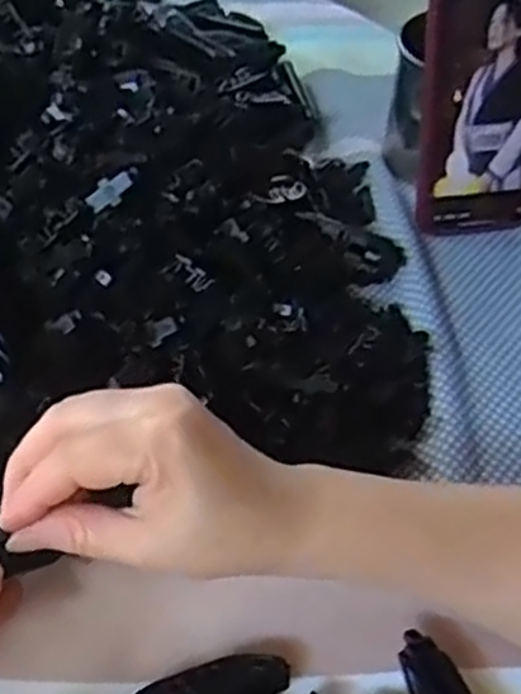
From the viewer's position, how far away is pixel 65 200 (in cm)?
45.0

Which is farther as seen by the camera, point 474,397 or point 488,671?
point 474,397

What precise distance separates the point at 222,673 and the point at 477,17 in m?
0.406

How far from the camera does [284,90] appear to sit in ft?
2.204

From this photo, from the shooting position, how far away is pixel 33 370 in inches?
16.77

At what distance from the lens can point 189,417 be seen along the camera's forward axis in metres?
0.308

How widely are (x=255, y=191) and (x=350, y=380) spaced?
0.450ft

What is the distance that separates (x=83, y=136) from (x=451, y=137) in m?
0.235

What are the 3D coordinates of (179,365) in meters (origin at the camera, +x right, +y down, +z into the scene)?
(-0.041, 0.010, 0.432)

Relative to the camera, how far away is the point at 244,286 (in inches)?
18.35

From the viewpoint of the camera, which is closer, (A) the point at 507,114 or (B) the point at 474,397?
(B) the point at 474,397

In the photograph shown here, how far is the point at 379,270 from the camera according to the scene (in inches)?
21.61

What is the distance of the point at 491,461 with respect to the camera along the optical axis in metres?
0.445

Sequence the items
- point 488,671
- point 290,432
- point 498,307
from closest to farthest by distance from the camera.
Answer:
point 488,671, point 290,432, point 498,307

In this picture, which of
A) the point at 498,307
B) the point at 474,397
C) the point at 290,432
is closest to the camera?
the point at 290,432

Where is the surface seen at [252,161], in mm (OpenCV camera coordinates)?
(-5, -111, 532)

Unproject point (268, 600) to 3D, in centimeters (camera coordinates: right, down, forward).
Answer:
(0.4, 11.5, 37.8)

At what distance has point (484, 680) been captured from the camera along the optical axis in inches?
14.48

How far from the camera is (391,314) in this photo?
523mm

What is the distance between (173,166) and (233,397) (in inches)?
5.26

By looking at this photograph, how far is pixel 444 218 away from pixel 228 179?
162 millimetres

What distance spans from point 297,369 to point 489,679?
17.3 cm

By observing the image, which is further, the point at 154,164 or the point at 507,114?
the point at 507,114
